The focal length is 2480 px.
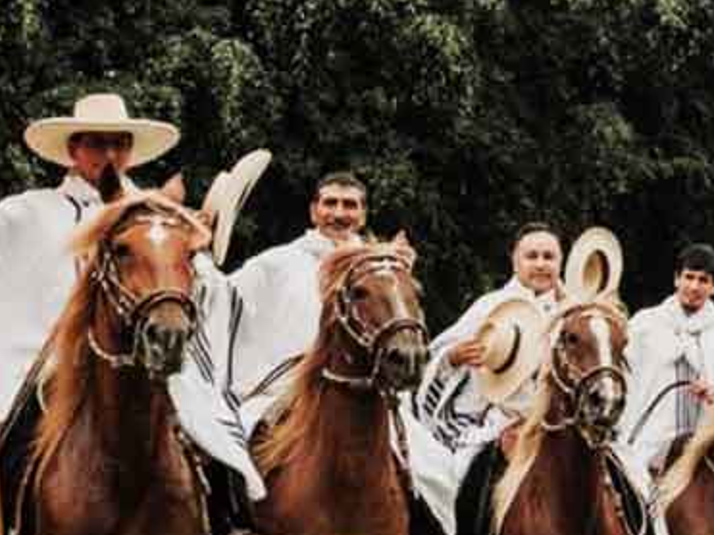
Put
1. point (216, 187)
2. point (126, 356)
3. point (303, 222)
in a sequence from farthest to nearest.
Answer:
1. point (303, 222)
2. point (216, 187)
3. point (126, 356)

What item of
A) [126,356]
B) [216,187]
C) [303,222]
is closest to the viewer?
[126,356]

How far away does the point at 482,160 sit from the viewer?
27342mm

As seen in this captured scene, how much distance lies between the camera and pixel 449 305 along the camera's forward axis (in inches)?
1089

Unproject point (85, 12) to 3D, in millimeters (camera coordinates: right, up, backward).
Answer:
(-2812, 2648, -25892)

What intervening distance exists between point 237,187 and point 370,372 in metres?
1.07

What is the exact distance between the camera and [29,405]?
10.9 m

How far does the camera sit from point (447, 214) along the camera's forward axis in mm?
27059

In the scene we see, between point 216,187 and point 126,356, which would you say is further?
point 216,187

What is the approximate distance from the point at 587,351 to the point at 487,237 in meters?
15.5

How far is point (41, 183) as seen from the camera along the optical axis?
24.7 metres

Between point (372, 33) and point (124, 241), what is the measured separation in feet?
53.8

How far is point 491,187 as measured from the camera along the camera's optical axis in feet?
91.1

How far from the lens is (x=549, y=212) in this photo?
90.9 ft

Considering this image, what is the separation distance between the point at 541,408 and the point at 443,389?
182cm

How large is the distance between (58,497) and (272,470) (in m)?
1.79

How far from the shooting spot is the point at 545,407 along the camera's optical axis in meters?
12.8

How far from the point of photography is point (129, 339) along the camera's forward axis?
982cm

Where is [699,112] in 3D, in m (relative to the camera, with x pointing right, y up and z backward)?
(4.07, 1.84, -29.31)

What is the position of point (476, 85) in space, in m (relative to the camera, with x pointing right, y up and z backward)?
(1.28, 1.95, -26.57)

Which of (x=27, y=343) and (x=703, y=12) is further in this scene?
(x=703, y=12)

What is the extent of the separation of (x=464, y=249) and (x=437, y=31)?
2871 millimetres

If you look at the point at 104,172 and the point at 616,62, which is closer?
the point at 104,172
